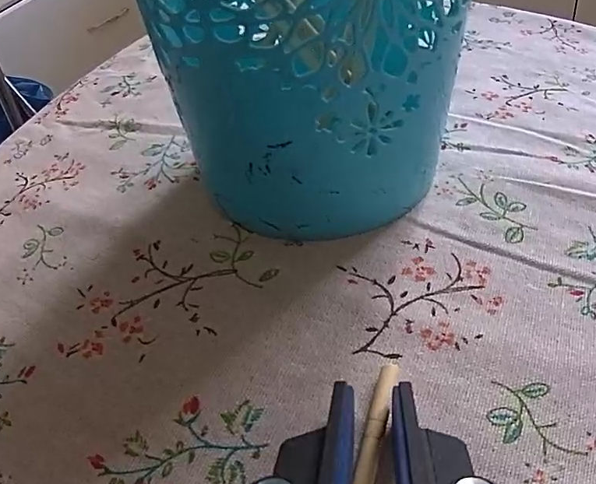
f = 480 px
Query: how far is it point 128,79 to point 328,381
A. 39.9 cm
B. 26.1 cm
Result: B
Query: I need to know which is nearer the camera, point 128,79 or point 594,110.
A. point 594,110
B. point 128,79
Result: A
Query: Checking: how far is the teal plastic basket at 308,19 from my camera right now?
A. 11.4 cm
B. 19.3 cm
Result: A
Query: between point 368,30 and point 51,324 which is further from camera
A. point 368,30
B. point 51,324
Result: B
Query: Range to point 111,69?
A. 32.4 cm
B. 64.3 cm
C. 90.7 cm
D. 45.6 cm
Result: A
